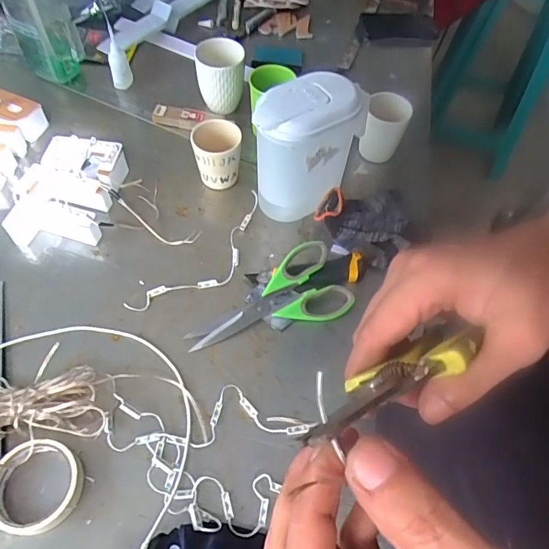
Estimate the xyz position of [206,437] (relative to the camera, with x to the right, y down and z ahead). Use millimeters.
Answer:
(-79, 188, 538)

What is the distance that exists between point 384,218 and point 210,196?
0.274 m

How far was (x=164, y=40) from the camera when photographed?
0.987 m

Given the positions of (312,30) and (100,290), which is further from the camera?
(312,30)

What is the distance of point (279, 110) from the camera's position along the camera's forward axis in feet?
1.857

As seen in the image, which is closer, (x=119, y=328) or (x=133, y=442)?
(x=133, y=442)

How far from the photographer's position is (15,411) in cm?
51.5

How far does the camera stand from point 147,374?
1.909 feet

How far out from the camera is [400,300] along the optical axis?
0.755ft

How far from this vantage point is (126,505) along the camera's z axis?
0.502 meters

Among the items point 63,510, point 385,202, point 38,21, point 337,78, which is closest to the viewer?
point 63,510

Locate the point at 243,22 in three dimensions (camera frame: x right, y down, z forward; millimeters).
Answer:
(-68, -555, 1028)

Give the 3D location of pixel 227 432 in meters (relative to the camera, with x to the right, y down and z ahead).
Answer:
(-0.054, 0.183, 0.541)

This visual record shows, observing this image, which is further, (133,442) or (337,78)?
(337,78)

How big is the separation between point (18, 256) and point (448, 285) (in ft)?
2.154

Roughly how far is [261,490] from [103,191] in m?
0.464

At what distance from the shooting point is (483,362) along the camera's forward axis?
218 millimetres

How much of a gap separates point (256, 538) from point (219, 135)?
539mm

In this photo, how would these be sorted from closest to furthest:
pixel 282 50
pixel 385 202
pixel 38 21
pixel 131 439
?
pixel 131 439
pixel 385 202
pixel 38 21
pixel 282 50

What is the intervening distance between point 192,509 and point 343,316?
0.961 feet

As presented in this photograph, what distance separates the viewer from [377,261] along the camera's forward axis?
0.662 m

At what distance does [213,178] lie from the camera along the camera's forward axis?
0.724m

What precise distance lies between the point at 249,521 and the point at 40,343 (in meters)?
0.340
